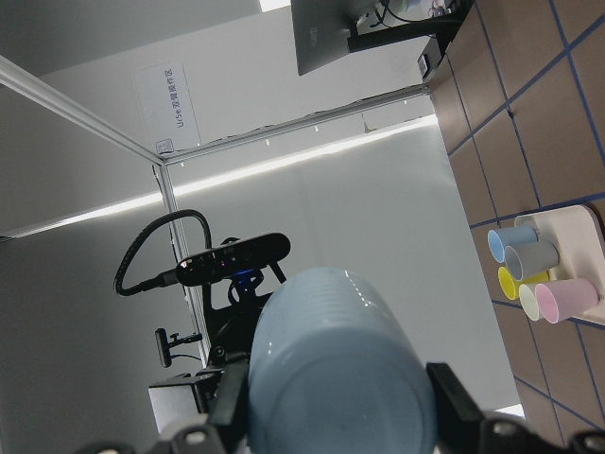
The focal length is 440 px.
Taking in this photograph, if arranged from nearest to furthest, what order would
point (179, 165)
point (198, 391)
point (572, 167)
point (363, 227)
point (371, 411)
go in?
point (371, 411), point (198, 391), point (572, 167), point (179, 165), point (363, 227)

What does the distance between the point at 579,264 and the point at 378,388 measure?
859 millimetres

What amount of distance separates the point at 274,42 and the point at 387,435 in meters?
2.874

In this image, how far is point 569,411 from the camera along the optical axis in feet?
3.412

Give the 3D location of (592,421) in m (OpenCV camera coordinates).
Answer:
(0.620, 0.419, 0.939)

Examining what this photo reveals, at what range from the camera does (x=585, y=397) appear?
3.096 feet

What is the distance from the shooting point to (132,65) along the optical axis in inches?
109.29

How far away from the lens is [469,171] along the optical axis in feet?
4.149

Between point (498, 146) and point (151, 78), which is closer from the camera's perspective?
point (498, 146)

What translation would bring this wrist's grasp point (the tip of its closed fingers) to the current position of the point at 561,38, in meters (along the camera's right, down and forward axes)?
(0.405, -0.364, 0.550)

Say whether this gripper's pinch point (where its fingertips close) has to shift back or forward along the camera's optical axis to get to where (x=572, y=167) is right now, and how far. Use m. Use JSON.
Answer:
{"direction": "forward", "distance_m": 0.614}

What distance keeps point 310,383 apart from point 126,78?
3.042 meters

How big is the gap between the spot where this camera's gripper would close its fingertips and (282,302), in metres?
0.037

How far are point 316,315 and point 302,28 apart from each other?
113.5 centimetres

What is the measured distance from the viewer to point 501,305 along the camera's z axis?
4.269ft

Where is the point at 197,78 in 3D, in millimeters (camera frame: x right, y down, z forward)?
(-672, -926, 2751)

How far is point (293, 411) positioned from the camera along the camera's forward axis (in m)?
0.127

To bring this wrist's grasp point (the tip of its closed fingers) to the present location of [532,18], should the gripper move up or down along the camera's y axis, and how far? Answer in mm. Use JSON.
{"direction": "up", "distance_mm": 425}

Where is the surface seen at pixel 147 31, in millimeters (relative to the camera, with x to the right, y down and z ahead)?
(-990, -1236, 2775)

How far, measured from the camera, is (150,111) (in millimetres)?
2759

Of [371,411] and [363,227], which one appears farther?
[363,227]

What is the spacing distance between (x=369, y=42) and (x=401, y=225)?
1.557 metres

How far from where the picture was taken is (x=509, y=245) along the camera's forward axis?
957mm

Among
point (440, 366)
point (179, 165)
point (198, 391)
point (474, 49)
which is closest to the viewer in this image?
point (440, 366)

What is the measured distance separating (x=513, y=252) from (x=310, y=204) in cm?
177.7

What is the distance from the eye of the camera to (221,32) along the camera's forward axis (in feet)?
9.019

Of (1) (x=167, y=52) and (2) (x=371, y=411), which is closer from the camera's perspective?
(2) (x=371, y=411)
